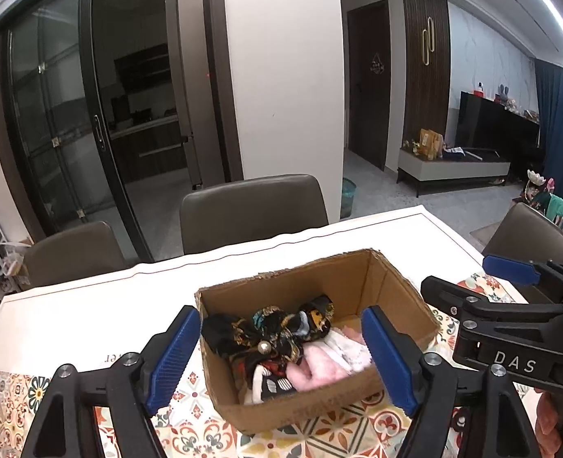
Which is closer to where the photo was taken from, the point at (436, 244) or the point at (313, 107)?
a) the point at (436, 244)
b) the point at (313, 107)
a)
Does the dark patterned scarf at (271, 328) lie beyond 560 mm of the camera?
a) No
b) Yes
a)
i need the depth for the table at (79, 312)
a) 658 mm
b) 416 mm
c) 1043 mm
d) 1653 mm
b)
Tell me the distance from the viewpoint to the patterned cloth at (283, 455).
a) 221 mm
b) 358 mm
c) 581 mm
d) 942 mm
a)
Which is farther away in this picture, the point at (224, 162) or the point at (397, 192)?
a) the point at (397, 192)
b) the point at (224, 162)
a)
